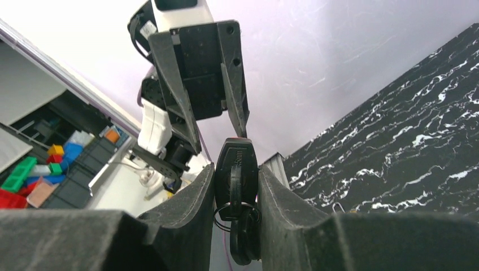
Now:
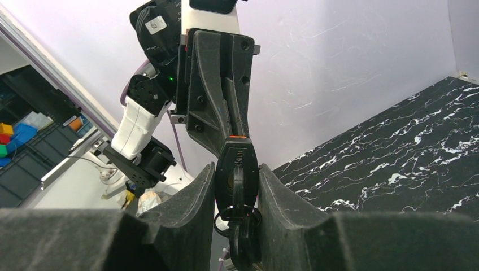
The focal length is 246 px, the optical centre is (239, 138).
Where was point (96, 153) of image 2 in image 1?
[131, 158]
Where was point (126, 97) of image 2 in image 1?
[142, 99]
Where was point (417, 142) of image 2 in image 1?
[441, 99]
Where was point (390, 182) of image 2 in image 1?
[414, 145]
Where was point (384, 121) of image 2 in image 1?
[405, 84]
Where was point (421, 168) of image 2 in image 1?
[447, 125]
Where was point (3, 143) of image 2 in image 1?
[57, 162]
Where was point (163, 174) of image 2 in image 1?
[187, 164]
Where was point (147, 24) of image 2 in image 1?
[141, 31]
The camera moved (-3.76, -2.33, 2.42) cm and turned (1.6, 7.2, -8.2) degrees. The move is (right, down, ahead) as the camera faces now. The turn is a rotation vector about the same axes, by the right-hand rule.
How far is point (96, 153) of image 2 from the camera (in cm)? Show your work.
Same point in image 1: (131, 158)
Lens distortion: small
Corrected for the turn = (131, 158) rotated by (-1.6, -7.2, 8.2) degrees = (89, 147)
Disparity in x = 89 − 96 = -7 px, too small to triangulate
Depth ≈ 97.1 cm
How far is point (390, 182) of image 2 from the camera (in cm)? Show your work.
Same point in image 1: (414, 145)
Lens distortion: small
Corrected for the turn = (414, 145) rotated by (-1.6, -7.2, 8.2) degrees = (369, 172)
Disparity in x = 369 − 390 = -21 px
Pixels from centre = 369 − 239 = 130 px
Depth = (focal length × move right − pixels from centre × move ahead) ÷ disparity = (246 × (-3.76) − 130 × 2.42) ÷ (-21) = (-924.96 − 314.6) ÷ (-21) = -1239.56 ÷ (-21) = 59.0 cm
